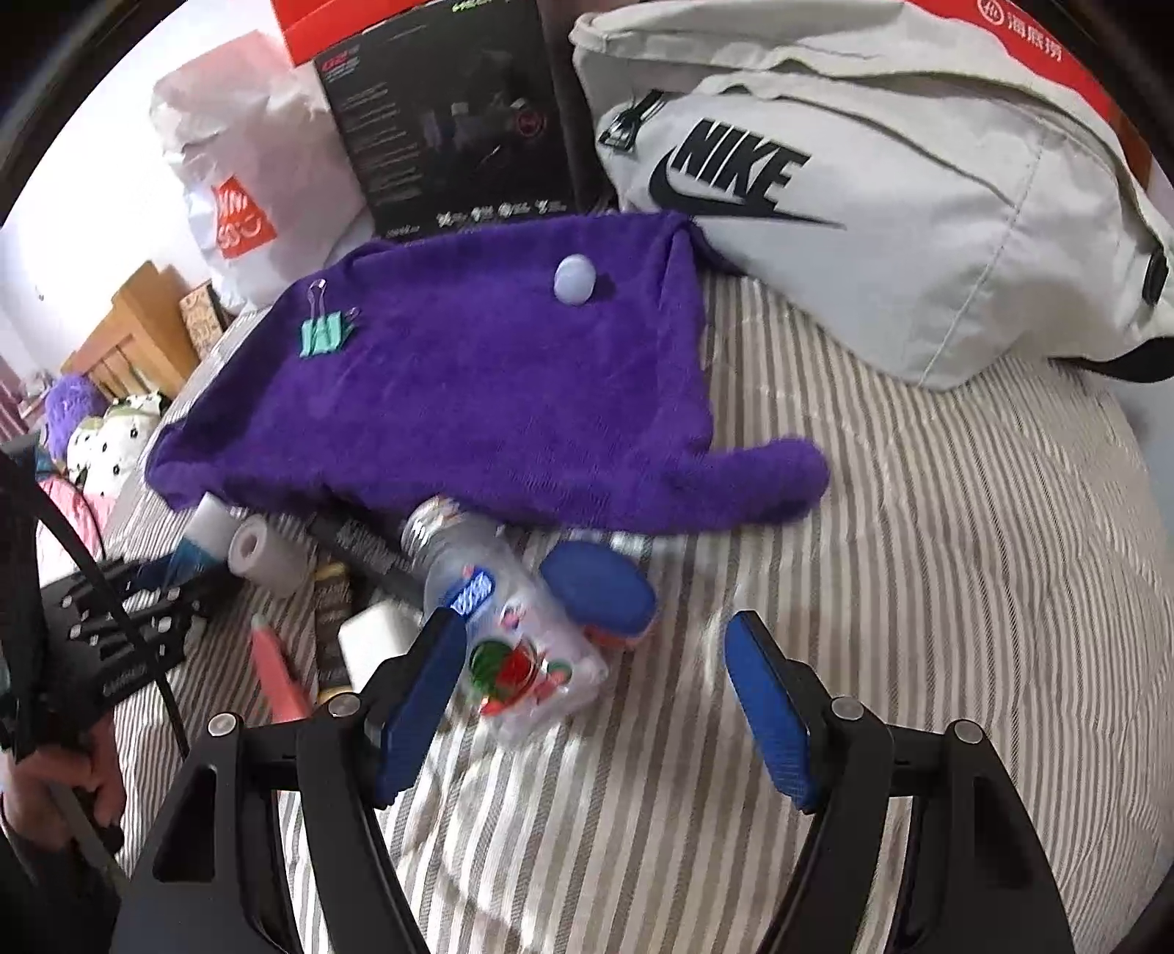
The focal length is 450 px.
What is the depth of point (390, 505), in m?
0.166
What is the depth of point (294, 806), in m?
0.120
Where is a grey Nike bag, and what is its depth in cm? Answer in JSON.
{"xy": [886, 197], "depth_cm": 12.9}
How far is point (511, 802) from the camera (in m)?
0.121
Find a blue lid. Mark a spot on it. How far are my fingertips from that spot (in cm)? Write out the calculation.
Where the fingertips would meet: at (600, 623), depth ≈ 12.9 cm
Blue lid: at (596, 584), depth ≈ 12.7 cm
Forward = object depth - fingertip depth = 12.7 - 12.9 = -0.2 cm
Right of the fingertips ≈ -0.1 cm
Down from the fingertips ≈ -1.2 cm
Total distance = √(forward² + right² + down²) = √((-0.2)² + (-0.1)² + (-1.2)²) = 1.2 cm
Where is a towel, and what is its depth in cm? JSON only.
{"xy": [495, 395], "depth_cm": 21.5}
